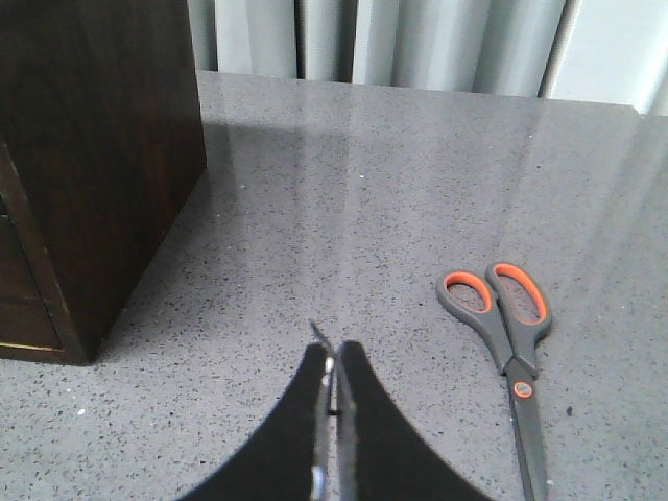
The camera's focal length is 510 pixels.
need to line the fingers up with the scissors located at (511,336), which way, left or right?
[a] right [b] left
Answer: a
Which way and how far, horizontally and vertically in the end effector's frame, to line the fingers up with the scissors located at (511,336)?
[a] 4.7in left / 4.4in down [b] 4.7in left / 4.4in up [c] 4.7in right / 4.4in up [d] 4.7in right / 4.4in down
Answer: d
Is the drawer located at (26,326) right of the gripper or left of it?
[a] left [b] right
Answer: a
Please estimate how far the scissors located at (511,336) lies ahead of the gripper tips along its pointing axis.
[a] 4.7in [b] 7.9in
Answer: b
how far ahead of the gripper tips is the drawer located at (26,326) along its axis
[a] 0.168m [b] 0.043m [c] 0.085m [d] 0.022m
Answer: a
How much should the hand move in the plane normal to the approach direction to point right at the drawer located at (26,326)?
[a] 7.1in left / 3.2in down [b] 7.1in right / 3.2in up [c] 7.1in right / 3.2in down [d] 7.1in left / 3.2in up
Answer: a
